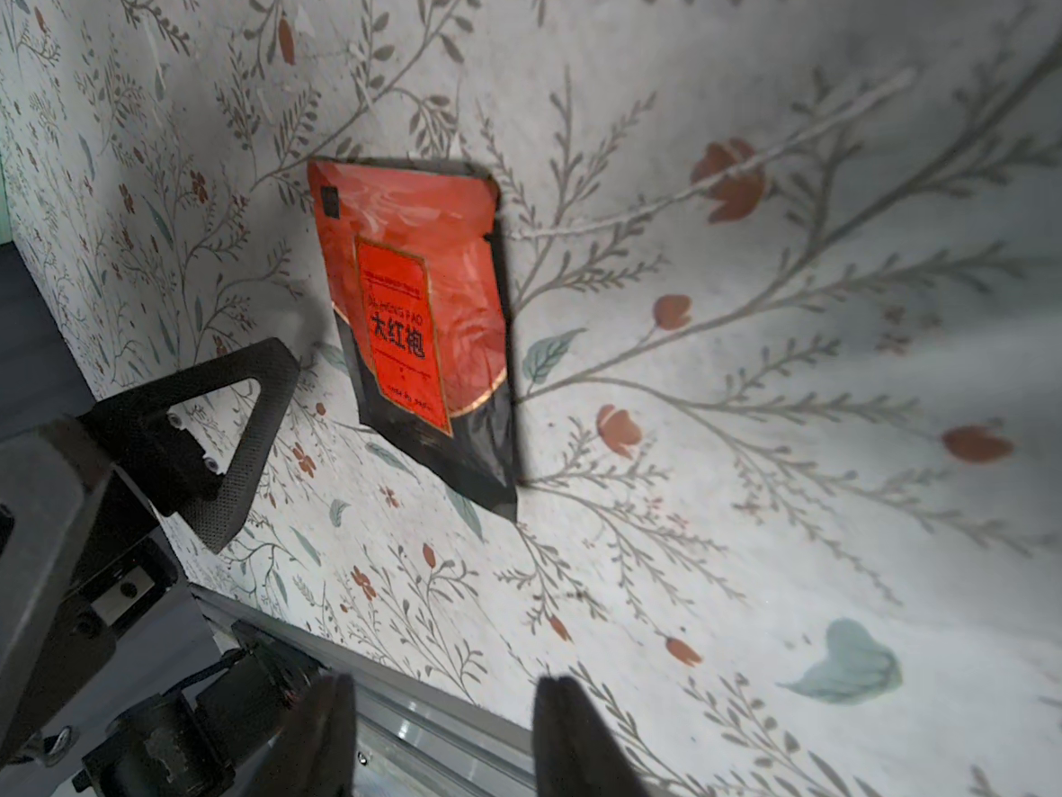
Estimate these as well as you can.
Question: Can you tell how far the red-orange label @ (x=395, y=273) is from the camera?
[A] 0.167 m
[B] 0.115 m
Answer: A

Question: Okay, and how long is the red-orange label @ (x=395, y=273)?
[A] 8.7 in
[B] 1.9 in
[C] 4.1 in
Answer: B

